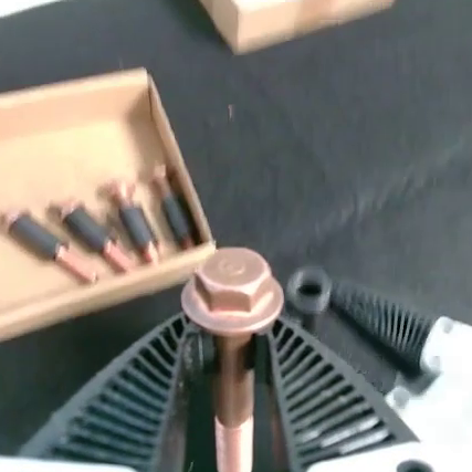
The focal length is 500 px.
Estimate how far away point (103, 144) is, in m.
0.373
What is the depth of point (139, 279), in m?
0.329
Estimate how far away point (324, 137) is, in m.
0.420
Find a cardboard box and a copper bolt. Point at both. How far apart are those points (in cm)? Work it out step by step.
Cardboard box: pixel (54, 129), depth ≈ 37.0 cm
Copper bolt: pixel (228, 366), depth ≈ 12.4 cm
Gap across the image ≈ 18.7 cm
Depth gap = 37.0 − 12.4 = 24.6 cm
Total distance = √(gap across the image² + depth gap²) = √(18.7² + 24.6²) = 30.9 cm
